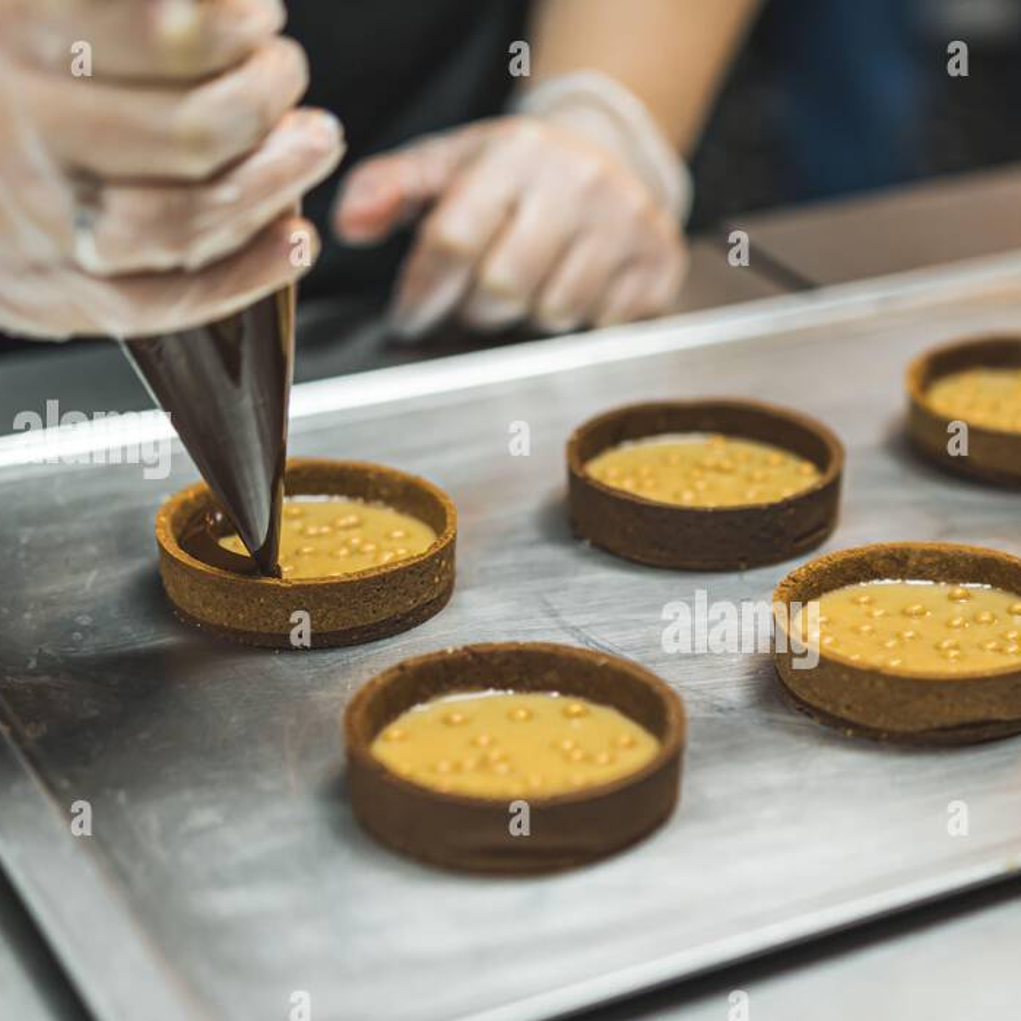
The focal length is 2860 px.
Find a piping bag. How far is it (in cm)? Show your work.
Position in the image: (232, 411)
Edges: (213, 323), (266, 574)
Size in the image = sqrt((266 - 213)^2 + (574 - 323)^2) = 257 px
True size ≈ 6.6 cm
Distance = focal length * true size / size in the image = 2860 * 6.6 / 257 = 73.4 cm
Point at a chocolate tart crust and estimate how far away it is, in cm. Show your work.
Position in the image: (494, 821)
Edges: (346, 771), (681, 757)
Size in the image = sqrt((681 - 346)^2 + (771 - 757)^2) = 335 px
True size ≈ 8.0 cm
Distance = focal length * true size / size in the image = 2860 * 8.0 / 335 = 68.3 cm
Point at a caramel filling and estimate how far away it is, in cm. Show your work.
Position in the image: (513, 745)
Edges: (373, 745), (658, 745)
Size in the image = 658 - 373 = 285 px
True size ≈ 7.2 cm
Distance = focal length * true size / size in the image = 2860 * 7.2 / 285 = 72.3 cm
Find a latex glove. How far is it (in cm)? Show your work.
Position in the image: (530, 213)
Edges: (341, 235), (685, 194)
Size in the image = sqrt((685 - 341)^2 + (235 - 194)^2) = 346 px
True size ≈ 11.7 cm
Distance = focal length * true size / size in the image = 2860 * 11.7 / 346 = 96.7 cm
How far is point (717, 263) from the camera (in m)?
1.057
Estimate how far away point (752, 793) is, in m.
0.711
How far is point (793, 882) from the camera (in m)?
0.678
